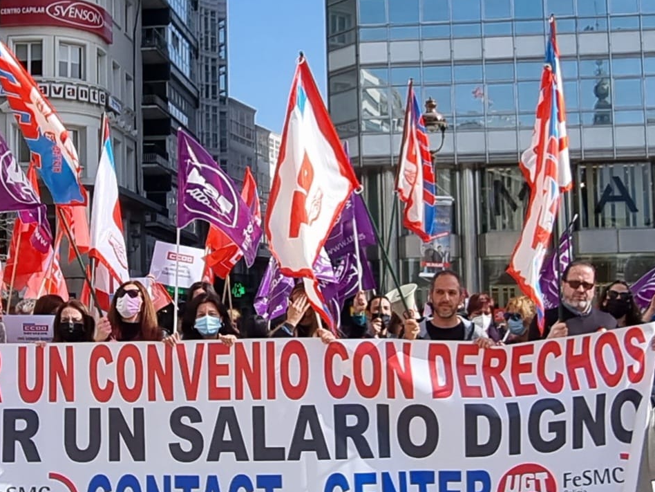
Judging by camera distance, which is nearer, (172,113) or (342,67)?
(342,67)

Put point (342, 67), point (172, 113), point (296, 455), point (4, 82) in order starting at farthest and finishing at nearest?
1. point (172, 113)
2. point (342, 67)
3. point (4, 82)
4. point (296, 455)

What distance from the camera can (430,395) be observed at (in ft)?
22.7

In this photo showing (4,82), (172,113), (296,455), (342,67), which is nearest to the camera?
(296,455)

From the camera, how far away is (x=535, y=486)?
6839 millimetres

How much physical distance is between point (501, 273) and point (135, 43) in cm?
2551

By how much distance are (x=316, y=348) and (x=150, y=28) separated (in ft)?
184

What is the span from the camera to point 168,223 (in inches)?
2552

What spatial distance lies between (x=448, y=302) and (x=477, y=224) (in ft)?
110

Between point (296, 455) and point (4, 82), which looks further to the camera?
point (4, 82)

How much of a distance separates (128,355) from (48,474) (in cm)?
83

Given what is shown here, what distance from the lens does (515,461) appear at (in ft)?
22.6

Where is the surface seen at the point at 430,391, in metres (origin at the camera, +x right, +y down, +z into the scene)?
(0.62, 0.87, 6.92)

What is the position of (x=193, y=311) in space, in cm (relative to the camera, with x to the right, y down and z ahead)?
(-85, 41, 757)

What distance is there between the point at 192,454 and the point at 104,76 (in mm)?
46069

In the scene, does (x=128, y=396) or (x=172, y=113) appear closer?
(x=128, y=396)

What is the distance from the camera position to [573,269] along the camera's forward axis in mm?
7259

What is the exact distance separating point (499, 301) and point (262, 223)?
86.5ft

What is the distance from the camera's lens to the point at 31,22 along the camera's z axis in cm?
4847

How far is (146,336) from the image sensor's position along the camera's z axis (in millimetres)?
7495

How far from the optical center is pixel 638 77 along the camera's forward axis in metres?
38.5

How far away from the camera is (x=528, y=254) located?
7.31 meters

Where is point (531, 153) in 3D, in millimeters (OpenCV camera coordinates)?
(1913, -872, 10781)
